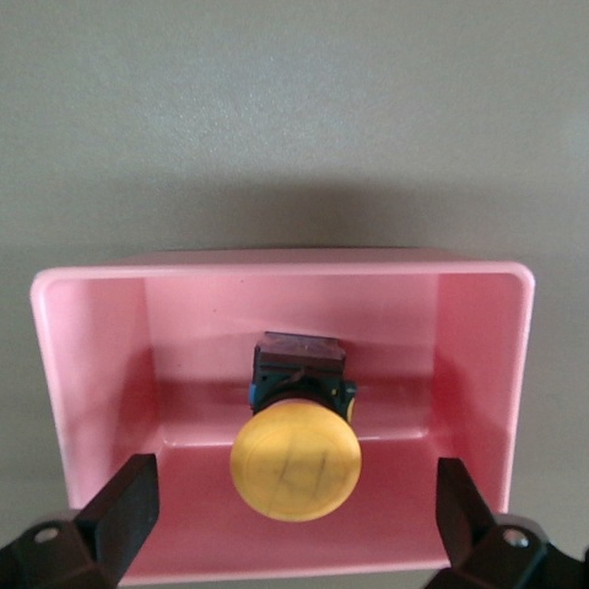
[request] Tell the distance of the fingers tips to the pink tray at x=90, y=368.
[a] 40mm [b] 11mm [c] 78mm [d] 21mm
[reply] c
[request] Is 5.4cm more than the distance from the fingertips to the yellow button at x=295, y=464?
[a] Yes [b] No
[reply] a
